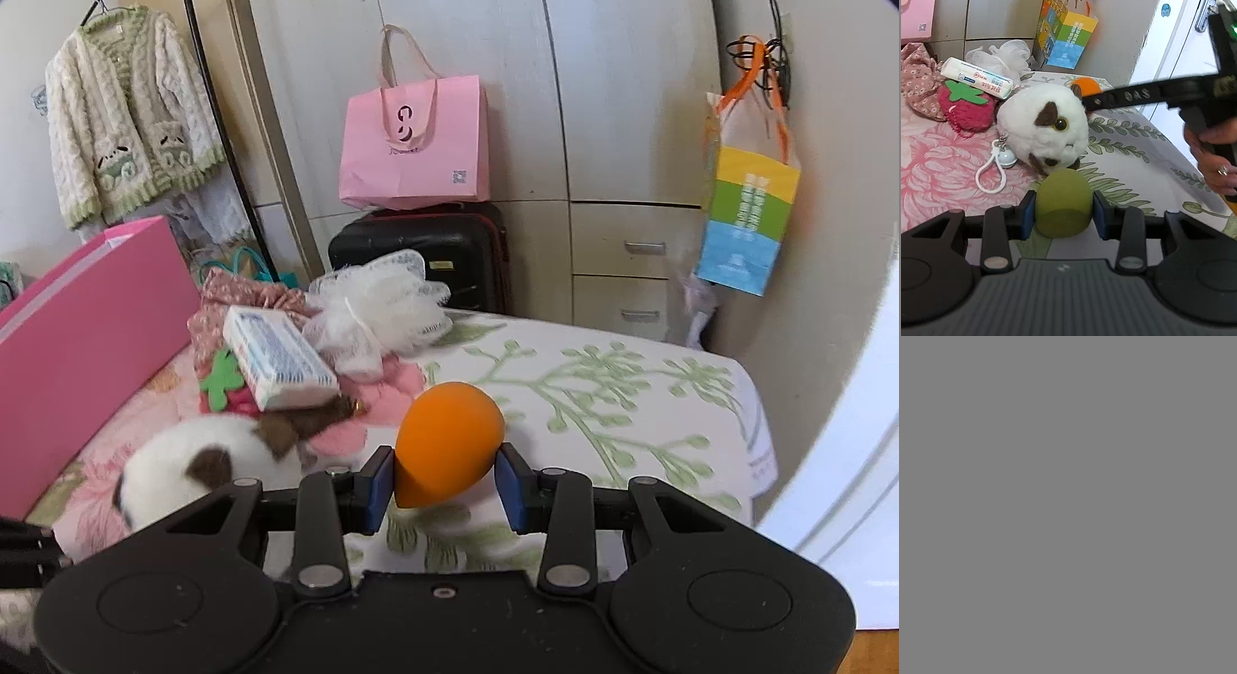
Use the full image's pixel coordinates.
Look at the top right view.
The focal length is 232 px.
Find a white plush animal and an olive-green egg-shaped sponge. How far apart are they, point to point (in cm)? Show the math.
White plush animal: pixel (1042, 128), depth ≈ 16.5 cm
Olive-green egg-shaped sponge: pixel (1063, 199), depth ≈ 13.2 cm
Gap across the image ≈ 4.6 cm
Depth gap = 16.5 - 13.2 = 3.3 cm
Total distance = √(gap across the image² + depth gap²) = √(4.6² + 3.3²) = 5.7 cm
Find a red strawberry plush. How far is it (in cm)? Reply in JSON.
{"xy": [965, 109], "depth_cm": 20.5}
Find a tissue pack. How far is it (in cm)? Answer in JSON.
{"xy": [978, 78], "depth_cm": 22.2}
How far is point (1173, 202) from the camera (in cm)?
21.4
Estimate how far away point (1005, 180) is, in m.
0.189
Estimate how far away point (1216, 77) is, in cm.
13.8
